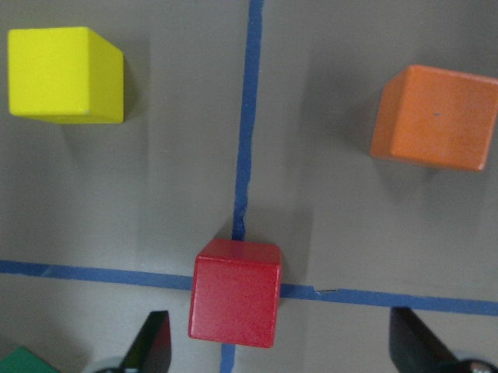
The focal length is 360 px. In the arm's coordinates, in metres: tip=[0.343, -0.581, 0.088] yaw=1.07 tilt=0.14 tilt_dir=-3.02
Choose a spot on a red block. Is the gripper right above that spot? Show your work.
Red block: at (235, 301)
Where the gripper would land: (278, 289)
Offset right in the image: about -0.024 m
Offset up in the image: about -0.006 m
Image right, in the arm's axes = (cos(yaw), sin(yaw)) = (cos(1.07), sin(1.07)) = (0.480, 0.877)
Image up, in the arm's axes = (-sin(yaw), cos(yaw)) = (-0.877, 0.480)
Move = offset right * image right + offset up * image up = -0.024 * (0.480, 0.877) + (-0.006) * (-0.877, 0.480) = (-0.006, -0.024) m
New position = tip + move = (0.343, -0.581) + (-0.006, -0.024) = (0.337, -0.605) m
Distance to move = sqrt((-0.006)^2 + (-0.024)^2) = 0.025 m
Lined up (within 0.02 m)? 0.025 >= 0.02, so no
